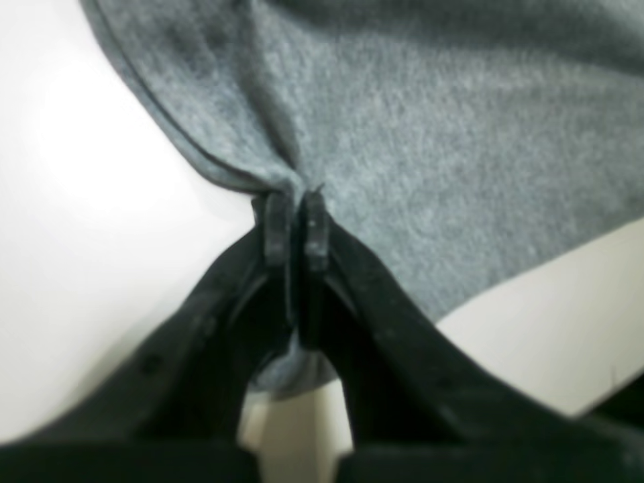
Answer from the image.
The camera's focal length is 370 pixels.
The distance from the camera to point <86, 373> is 11.0 cm.
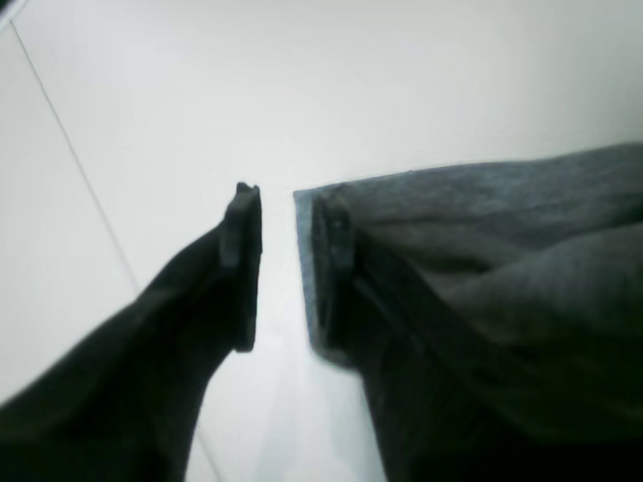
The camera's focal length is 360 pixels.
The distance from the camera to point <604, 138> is 16.0 cm.
